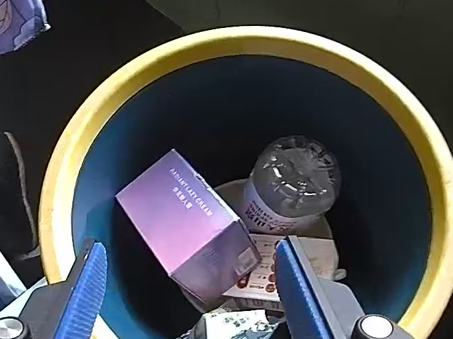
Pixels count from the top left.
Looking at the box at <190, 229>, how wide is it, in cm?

5.3 centimeters

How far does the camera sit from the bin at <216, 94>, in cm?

28.7 centimeters

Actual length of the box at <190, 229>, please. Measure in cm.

10.3 centimeters

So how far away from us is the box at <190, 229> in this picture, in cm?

24.8 centimeters

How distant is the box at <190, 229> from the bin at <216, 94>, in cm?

9.8 centimeters

